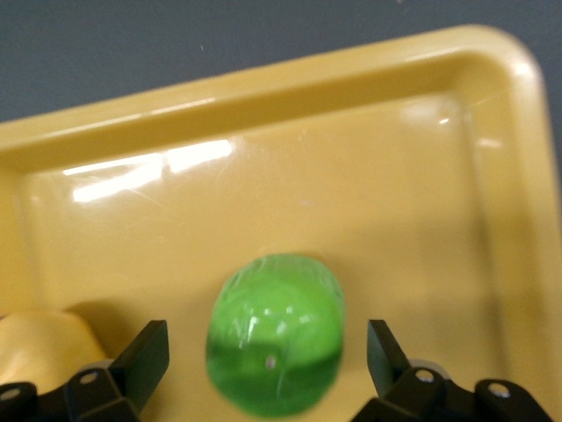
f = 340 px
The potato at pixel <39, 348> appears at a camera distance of 171 mm.
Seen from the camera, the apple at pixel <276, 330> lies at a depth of 145 mm.
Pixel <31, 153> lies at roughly 197 mm from the camera.
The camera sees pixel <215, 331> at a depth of 155 mm.
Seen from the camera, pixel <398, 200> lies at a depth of 203 mm.
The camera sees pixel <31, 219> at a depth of 218 mm.
